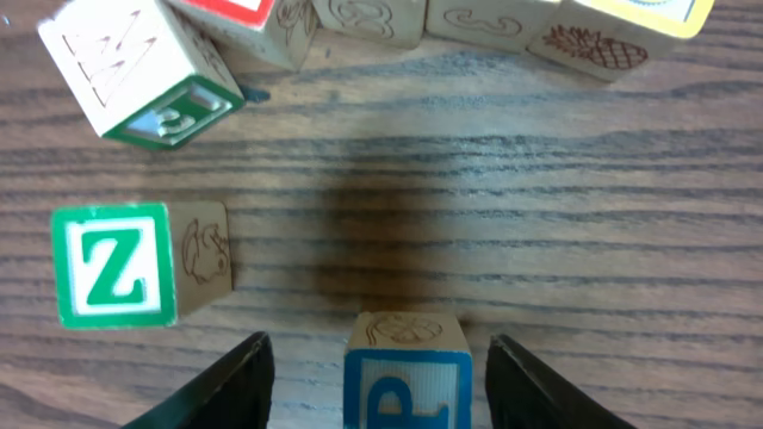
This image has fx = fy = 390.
To remove the pale yellow block at (x=602, y=36) from the shot by discarding one half, left or right, which half goes?
Options: left | right
right
A hand sweeping in sideways from the right side of the frame would come level with which one first, the pale yellow block at (x=602, y=36) or the blue-faced wooden cube at (x=409, y=356)?
Options: the pale yellow block | the blue-faced wooden cube
the pale yellow block
In standard image coordinates, where y grows downward, which of the pale yellow block at (x=602, y=36) or the blue-faced wooden cube at (x=409, y=356) has the smaller y value?
Options: the blue-faced wooden cube | the pale yellow block
the pale yellow block
Which of the pale yellow block at (x=602, y=36) or the blue-faced wooden cube at (x=409, y=356) has the larger y coordinate if y increases downward in the image?
Options: the pale yellow block | the blue-faced wooden cube
the blue-faced wooden cube
